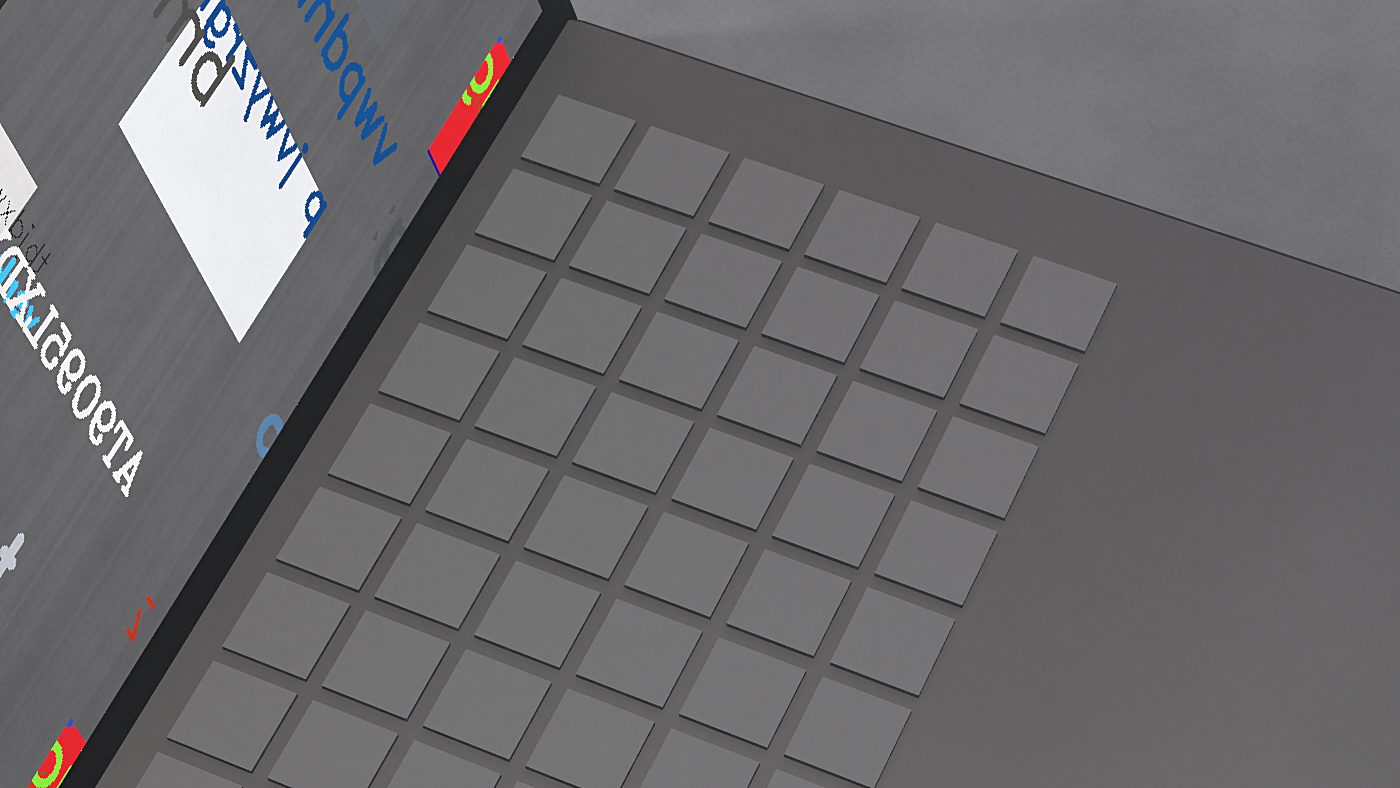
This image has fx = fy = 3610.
1. How far into the scene is point (x=1306, y=98), counting from the camera?
[A] 342 millimeters [B] 683 millimeters
[B]
2. What distance is point (x=373, y=307) from the camera at?
[A] 162 millimeters [B] 406 millimeters [C] 642 millimeters [D] 256 millimeters
[C]
3. dist point (x=1142, y=714) to point (x=1335, y=424)?
[A] 68 millimeters [B] 44 millimeters
[A]
4. Give me the range from the camera to point (x=293, y=514).
[A] 2569 millimeters [B] 623 millimeters [C] 1265 millimeters
[B]
5. Work out how far point (x=1335, y=424) is from the camera's viewpoint.
[A] 626 millimeters [B] 356 millimeters
[A]
6. What's the distance to point (x=733, y=771) from the camera position?
[A] 590 millimeters [B] 307 millimeters [C] 1134 millimeters
[A]
7. Less than 300 millimeters between the lens and point (x=1142, y=714)?
[A] No [B] Yes
[A]
